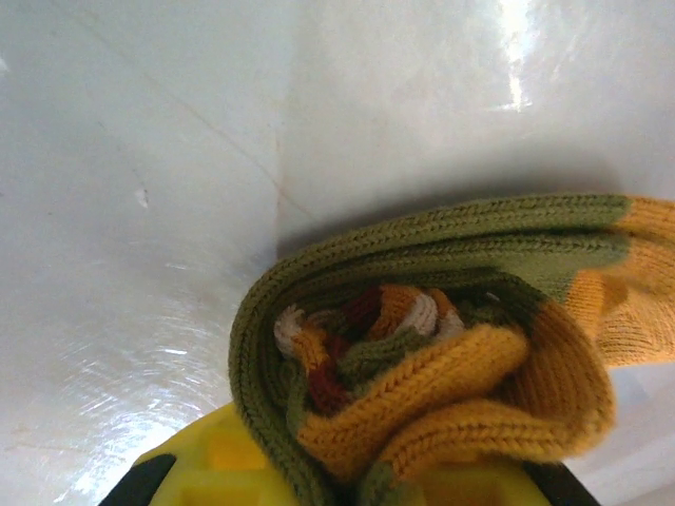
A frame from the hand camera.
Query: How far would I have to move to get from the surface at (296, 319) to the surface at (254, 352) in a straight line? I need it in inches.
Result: 0.4 in.
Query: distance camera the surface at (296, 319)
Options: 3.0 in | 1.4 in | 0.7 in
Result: 3.0 in
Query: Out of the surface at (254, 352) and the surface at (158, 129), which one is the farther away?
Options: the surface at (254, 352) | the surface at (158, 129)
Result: the surface at (254, 352)
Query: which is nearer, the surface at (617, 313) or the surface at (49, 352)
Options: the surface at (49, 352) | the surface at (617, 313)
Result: the surface at (49, 352)
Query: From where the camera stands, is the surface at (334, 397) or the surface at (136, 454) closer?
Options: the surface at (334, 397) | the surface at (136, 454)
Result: the surface at (334, 397)
